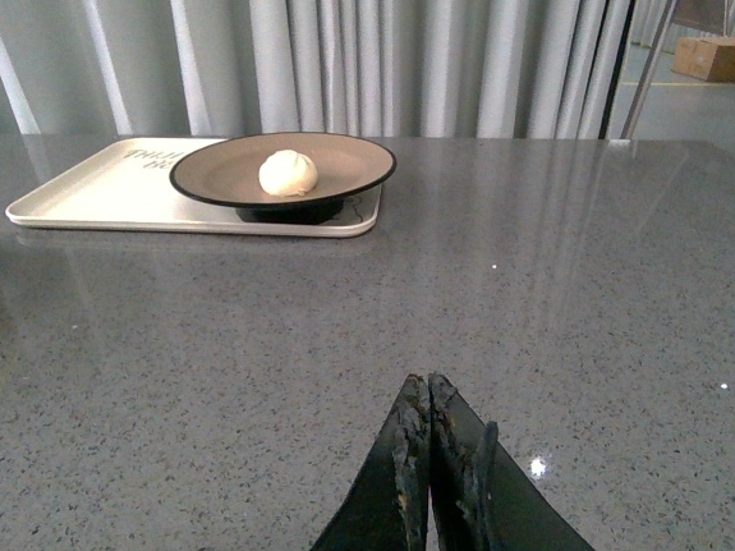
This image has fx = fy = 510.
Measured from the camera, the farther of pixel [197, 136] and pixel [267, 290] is pixel [197, 136].
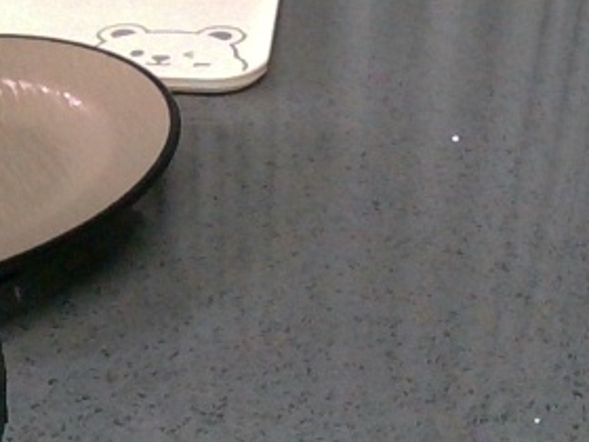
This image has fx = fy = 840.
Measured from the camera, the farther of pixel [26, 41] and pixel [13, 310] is pixel [26, 41].
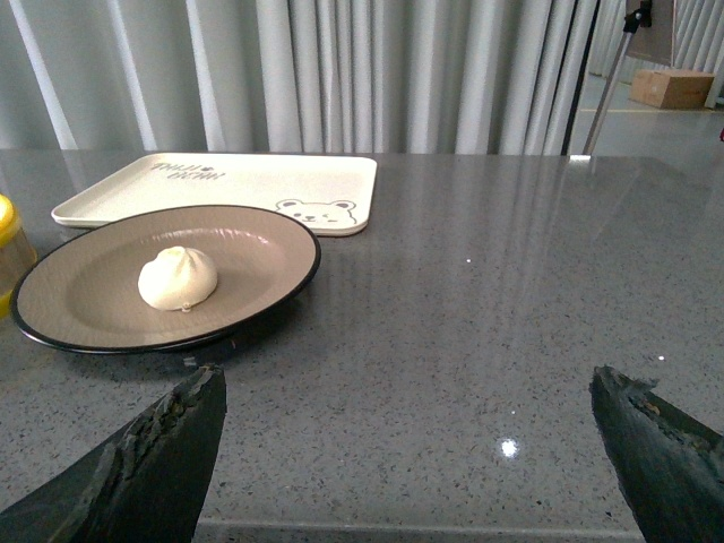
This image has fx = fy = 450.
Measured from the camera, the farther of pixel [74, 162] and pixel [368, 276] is pixel [74, 162].
